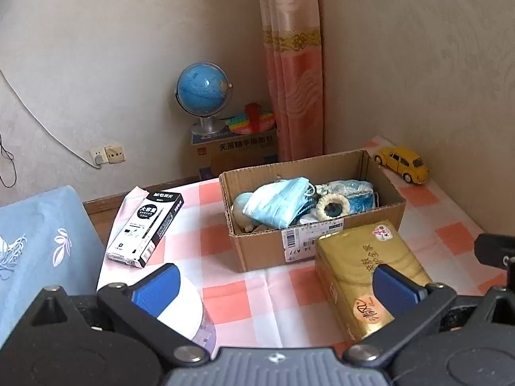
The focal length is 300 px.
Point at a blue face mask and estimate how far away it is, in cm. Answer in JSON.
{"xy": [274, 204], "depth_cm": 34.2}
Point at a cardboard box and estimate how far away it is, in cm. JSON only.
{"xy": [260, 249], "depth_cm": 34.5}
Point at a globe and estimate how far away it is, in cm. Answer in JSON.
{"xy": [203, 87], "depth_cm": 100.5}
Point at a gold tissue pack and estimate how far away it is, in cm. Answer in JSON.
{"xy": [347, 258], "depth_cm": 29.8}
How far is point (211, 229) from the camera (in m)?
0.443
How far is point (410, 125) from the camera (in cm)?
53.2
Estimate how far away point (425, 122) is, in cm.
48.6
